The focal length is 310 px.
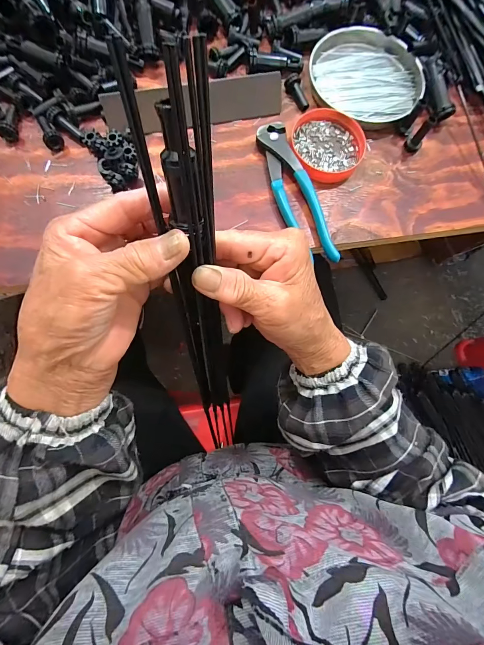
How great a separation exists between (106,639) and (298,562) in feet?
0.353

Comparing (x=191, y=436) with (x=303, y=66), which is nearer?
(x=303, y=66)

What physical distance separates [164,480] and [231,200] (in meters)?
0.323

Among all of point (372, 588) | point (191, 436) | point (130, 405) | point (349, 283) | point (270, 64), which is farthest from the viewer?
point (349, 283)

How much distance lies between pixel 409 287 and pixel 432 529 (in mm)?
1175

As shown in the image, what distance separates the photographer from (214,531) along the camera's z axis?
0.205 metres

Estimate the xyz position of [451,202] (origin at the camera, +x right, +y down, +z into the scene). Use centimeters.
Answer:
(23.7, -13.6, 35.2)

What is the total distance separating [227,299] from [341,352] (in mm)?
107

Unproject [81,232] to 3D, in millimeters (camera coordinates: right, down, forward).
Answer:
(-92, -52, 179)

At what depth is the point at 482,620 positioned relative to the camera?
0.164 m

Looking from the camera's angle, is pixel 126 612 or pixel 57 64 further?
pixel 57 64

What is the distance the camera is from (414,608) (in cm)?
15.8

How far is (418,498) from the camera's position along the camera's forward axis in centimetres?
24.5

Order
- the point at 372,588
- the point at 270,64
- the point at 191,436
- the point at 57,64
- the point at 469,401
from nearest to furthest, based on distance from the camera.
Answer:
the point at 372,588 < the point at 57,64 < the point at 270,64 < the point at 191,436 < the point at 469,401

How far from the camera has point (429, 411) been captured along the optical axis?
3.099ft

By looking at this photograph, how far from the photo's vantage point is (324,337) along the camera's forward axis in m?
0.236

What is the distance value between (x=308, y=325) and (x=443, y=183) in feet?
0.939

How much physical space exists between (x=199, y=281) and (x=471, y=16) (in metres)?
0.498

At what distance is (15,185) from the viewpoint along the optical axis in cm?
31.5

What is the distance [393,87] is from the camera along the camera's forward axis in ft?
1.257

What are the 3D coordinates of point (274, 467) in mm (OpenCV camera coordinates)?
(36, 162, 350)

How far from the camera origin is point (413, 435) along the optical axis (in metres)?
0.267

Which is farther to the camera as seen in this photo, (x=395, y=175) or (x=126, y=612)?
(x=395, y=175)
